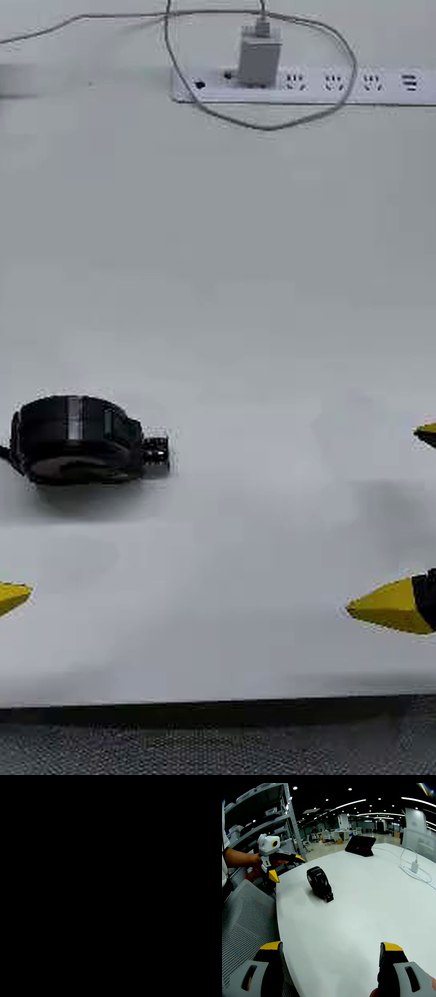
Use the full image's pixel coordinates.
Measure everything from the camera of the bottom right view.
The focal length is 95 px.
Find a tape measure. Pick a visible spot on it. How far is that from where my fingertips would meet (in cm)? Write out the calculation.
Where the fingertips would meet: at (334, 939), depth ≈ 12.5 cm
Tape measure: at (319, 882), depth ≈ 26.2 cm
Ahead = object depth - fingertip depth = 26.2 - 12.5 = 13.7 cm
Right of the fingertips ≈ -3.9 cm
Down from the fingertips ≈ -10.0 cm
Straight-line distance = sqrt(ahead^2 + right^2 + down^2) = sqrt(13.7^2 + (-3.9)^2 + (-10.0)^2) = 17.4 cm
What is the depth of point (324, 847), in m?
3.595
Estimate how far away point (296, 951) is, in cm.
17.3
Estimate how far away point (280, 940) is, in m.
0.198
